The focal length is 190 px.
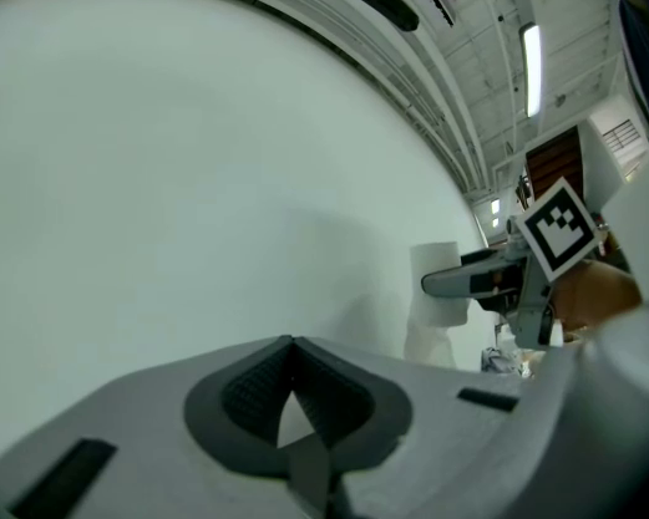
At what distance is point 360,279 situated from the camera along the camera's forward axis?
0.855 ft

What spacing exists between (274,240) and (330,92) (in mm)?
531

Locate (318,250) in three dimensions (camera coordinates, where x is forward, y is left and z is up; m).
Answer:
(0.221, 0.007, 0.010)

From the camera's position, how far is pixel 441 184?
1.154m

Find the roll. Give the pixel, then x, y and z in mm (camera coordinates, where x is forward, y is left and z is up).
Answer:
(437, 305), at (209, -135, -55)

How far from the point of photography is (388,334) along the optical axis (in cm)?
27.5

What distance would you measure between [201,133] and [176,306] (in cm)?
18.3

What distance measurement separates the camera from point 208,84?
6.72 inches

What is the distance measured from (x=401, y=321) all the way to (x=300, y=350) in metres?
0.263

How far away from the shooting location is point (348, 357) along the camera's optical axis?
0.267 feet

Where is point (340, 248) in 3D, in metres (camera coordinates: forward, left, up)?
(0.250, -0.022, 0.015)

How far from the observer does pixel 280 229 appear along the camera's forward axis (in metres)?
0.194

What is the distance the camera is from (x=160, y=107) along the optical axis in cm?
12.2

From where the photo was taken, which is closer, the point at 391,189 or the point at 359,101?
the point at 391,189

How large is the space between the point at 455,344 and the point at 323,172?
623mm

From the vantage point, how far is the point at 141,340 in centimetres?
9.0

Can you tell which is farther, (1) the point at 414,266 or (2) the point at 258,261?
(1) the point at 414,266

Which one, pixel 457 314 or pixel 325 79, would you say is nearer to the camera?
pixel 457 314
